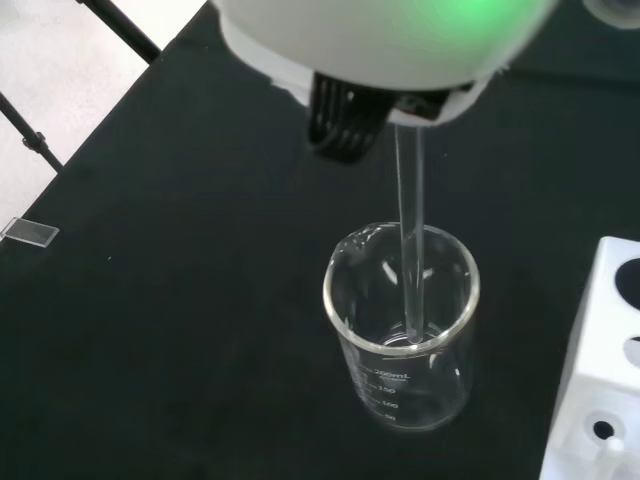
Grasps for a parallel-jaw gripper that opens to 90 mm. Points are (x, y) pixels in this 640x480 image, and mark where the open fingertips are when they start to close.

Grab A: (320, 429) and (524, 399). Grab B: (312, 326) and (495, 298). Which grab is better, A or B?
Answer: B

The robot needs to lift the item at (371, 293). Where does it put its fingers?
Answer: [[310, 323], [498, 299]]

